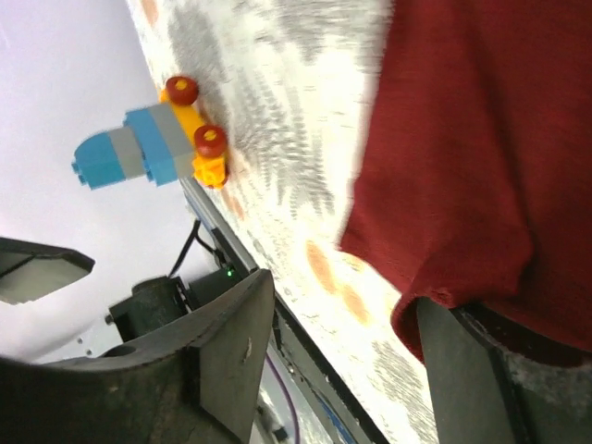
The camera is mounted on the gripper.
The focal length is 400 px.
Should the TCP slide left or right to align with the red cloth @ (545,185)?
Right
